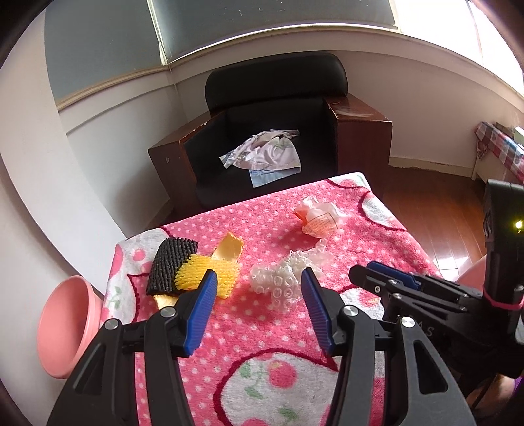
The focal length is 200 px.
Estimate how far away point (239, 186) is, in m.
0.724
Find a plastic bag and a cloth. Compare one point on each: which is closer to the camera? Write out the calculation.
Plastic bag: at (321, 219), depth ~ 26.2 cm
Cloth: at (259, 369), depth ~ 17.1 cm
Depths: 17.1 < 26.2
Closer to the camera: cloth
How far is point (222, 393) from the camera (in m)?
0.152
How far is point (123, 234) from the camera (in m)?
0.745
